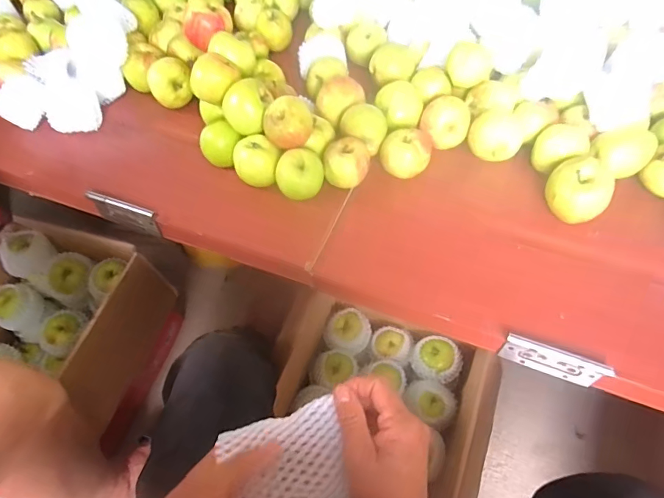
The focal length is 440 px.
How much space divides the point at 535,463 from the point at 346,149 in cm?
65.8

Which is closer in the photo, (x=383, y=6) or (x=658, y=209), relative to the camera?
(x=658, y=209)

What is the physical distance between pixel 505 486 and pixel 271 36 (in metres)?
0.868

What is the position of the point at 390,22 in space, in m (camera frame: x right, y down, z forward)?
(0.091, -0.352, 0.750)

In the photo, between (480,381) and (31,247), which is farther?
(31,247)

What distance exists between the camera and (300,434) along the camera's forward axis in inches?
12.50

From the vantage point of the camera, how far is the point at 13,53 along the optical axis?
0.746m

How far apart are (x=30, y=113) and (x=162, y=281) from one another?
0.310m

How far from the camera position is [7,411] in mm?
359

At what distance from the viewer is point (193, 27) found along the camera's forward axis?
2.206 ft

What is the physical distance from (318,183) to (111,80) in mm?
399

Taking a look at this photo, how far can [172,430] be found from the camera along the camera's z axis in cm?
39.9

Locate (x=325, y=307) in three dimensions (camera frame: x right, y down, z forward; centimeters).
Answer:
(-1.2, 10.4, 74.7)

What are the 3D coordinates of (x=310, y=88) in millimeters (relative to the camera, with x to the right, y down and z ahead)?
(-34, -229, 678)

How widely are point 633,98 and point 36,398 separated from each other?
2.502ft

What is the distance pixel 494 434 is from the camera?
80.9 cm

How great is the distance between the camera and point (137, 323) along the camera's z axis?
729 mm

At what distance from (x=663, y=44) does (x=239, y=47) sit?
56.3 cm

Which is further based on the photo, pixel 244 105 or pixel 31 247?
pixel 31 247

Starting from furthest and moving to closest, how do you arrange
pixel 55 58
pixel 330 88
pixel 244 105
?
pixel 55 58, pixel 330 88, pixel 244 105

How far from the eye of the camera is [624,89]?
606 mm

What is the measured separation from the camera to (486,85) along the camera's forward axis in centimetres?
63.2

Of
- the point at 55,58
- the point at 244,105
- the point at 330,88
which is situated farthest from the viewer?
the point at 55,58
